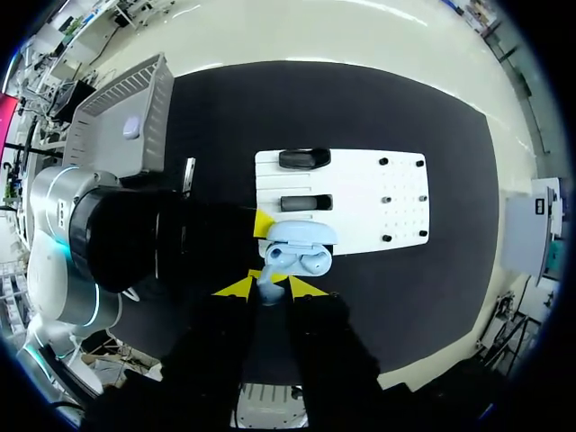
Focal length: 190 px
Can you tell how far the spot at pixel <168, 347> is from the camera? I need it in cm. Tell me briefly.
From the lens, the spot at pixel <168, 347> is about 28.5cm away.
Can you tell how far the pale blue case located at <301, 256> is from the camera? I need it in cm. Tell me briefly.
From the lens, the pale blue case located at <301, 256> is about 13.0cm away.
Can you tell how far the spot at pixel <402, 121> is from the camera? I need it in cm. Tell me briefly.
From the lens, the spot at pixel <402, 121> is about 25.7cm away.
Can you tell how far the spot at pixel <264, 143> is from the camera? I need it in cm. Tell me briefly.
From the lens, the spot at pixel <264, 143> is about 27.2cm away.
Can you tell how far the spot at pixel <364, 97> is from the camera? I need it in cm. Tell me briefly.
From the lens, the spot at pixel <364, 97> is about 26.1cm away.
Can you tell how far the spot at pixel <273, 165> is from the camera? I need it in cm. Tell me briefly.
From the lens, the spot at pixel <273, 165> is about 26.8cm away.
